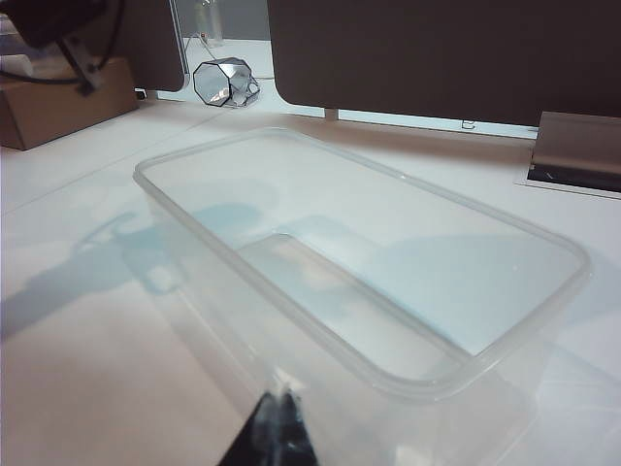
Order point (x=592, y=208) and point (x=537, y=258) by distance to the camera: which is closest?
Point (x=537, y=258).
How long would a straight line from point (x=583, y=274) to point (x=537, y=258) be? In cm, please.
4.0 cm.
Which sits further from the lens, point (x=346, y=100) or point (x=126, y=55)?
Point (x=126, y=55).
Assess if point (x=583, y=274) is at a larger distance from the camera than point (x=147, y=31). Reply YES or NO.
NO.
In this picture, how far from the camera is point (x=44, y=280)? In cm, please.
39.0 cm.
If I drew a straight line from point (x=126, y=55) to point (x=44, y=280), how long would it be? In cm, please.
58.2 cm.
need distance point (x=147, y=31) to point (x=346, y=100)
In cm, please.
38.7 cm.
